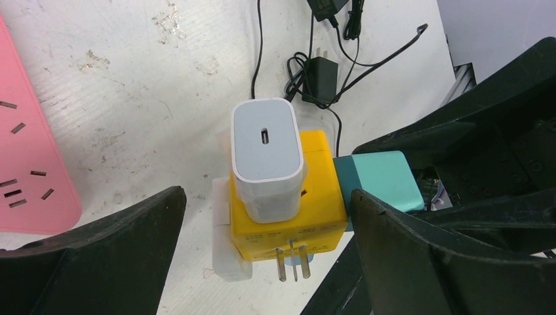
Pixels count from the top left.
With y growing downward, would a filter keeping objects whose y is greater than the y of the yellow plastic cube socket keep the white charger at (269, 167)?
No.
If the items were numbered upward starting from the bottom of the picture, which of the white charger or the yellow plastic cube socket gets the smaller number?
The yellow plastic cube socket.
